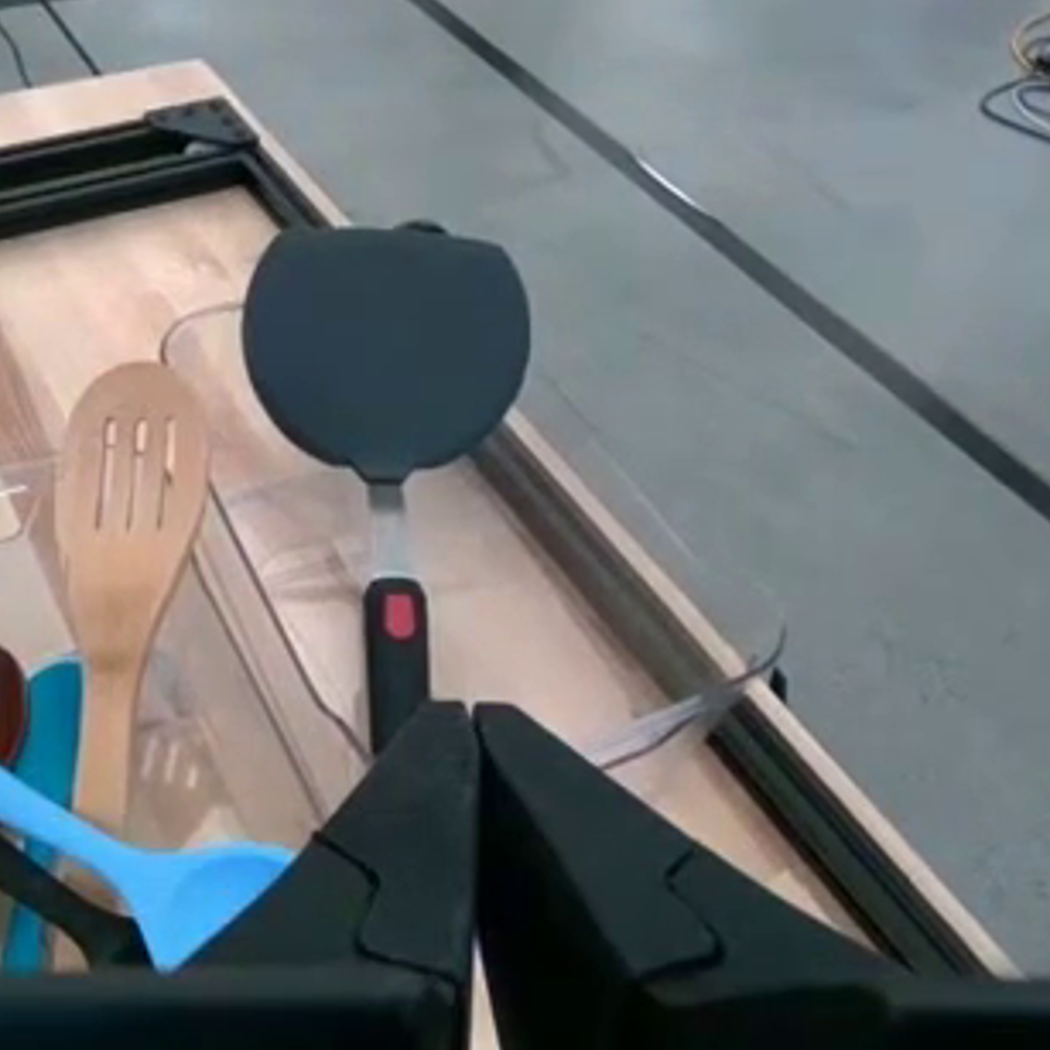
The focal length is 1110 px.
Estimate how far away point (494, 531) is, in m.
0.557
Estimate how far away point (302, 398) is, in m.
0.492
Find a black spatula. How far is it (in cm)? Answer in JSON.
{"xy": [384, 309], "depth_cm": 49.2}
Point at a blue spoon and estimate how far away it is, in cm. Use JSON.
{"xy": [186, 890], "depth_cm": 32.7}
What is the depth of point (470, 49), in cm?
282.3
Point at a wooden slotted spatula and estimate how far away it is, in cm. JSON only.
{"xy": [135, 439], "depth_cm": 41.5}
